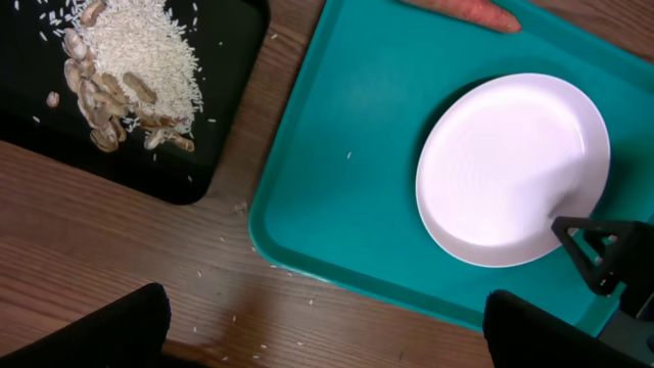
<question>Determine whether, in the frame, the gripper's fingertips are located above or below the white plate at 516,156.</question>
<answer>In the frame, the gripper's fingertips are below the white plate at 516,156.</answer>
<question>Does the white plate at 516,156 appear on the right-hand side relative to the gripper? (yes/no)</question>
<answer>yes</answer>
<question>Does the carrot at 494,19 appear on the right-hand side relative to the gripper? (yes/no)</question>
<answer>yes</answer>
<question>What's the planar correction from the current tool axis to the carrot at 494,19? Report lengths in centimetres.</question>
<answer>To line the gripper up with the carrot at 494,19 in its own frame, it should move 13.8 centimetres to the right and 7.5 centimetres up.</answer>
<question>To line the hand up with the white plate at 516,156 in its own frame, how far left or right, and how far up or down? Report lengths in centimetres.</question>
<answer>The in-plane displacement from the gripper axis to the white plate at 516,156 amounts to 18.4 centimetres to the right and 4.5 centimetres down.</answer>
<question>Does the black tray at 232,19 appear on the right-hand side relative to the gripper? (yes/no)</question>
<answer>no</answer>
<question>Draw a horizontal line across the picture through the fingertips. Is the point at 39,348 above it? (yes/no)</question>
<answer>No.</answer>
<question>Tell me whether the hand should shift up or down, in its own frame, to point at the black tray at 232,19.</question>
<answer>In the end effector's frame, the vertical direction toward the black tray at 232,19 is up.</answer>
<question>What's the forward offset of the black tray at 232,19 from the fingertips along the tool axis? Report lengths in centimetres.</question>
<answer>Ignoring sideways offset, the black tray at 232,19 is ahead of the fingertips along the gripper's axis by 23.8 centimetres.</answer>
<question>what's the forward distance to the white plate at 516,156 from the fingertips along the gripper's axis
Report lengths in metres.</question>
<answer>The white plate at 516,156 lies ahead of the gripper tips, along the gripper axis, by 0.232 metres.</answer>
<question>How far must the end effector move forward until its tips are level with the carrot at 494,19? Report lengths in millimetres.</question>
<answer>Counting only the direction the gripper points, the carrot at 494,19 is ahead of the jaw tips by 237 millimetres.</answer>
